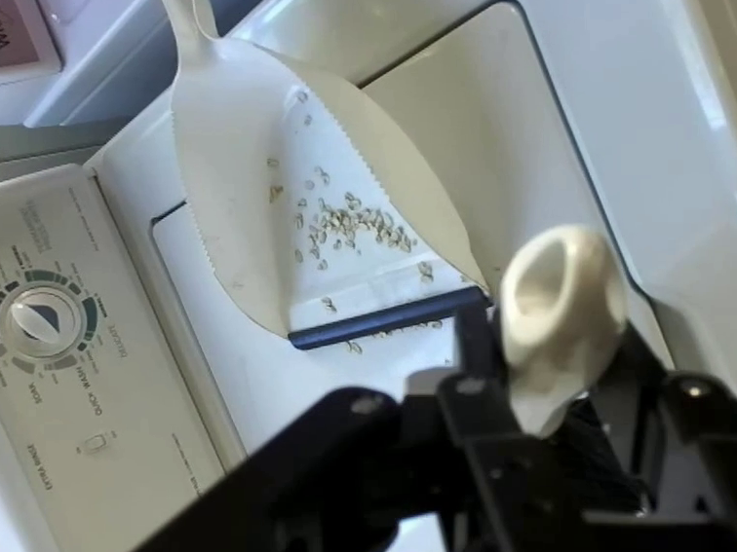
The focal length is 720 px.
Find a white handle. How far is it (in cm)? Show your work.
Pixel: (564, 292)
Endpoints: (560, 226), (567, 405)
Size in pixels = √((567 - 560)² + (405 - 226)²) = 179 px
Real size ≈ 4.0 cm
Distance from the camera = focal length · real size / size in pixels = 720 · 4.0 / 179 = 16.1 cm
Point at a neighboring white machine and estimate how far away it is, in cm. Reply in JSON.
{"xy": [630, 85], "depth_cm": 35.4}
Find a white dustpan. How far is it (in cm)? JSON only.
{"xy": [291, 146], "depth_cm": 51.8}
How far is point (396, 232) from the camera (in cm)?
47.1
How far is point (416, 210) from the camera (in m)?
0.409
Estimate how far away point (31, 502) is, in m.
0.637
